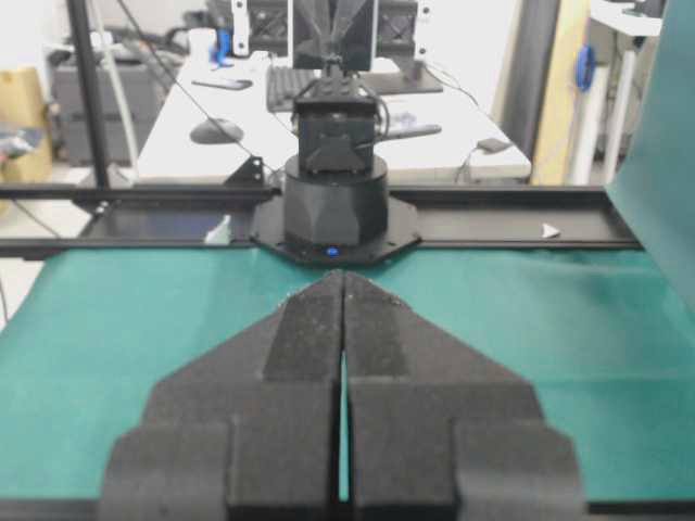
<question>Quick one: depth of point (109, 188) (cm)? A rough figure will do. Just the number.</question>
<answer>95</answer>
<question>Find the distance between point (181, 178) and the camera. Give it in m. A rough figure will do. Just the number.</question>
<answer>1.06</answer>
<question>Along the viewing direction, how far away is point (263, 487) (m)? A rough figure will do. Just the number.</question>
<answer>0.08</answer>
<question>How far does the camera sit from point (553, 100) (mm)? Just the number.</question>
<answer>1853</answer>
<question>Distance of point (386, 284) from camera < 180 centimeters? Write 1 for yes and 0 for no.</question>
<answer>1</answer>
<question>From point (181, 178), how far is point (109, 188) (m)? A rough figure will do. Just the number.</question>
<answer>0.13</answer>
